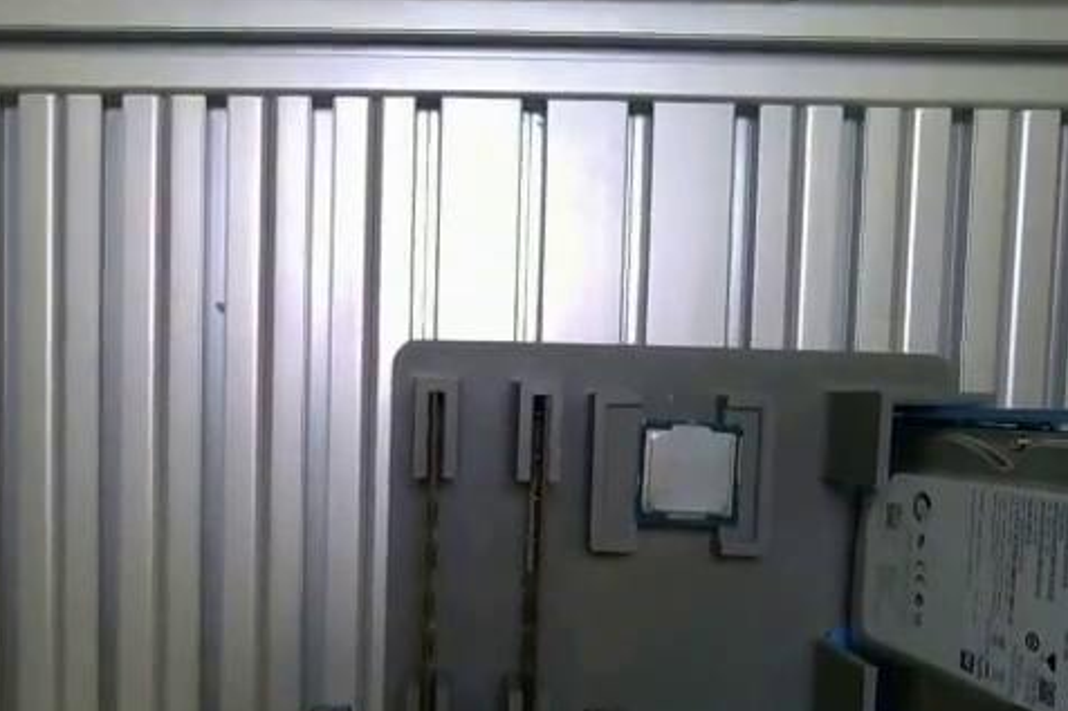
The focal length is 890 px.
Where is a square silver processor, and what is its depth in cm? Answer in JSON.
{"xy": [689, 460], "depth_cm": 31.4}
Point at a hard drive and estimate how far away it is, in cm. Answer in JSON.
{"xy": [990, 539], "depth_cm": 24.8}
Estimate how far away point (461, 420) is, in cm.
32.6
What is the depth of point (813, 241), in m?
0.33
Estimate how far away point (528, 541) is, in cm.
32.4
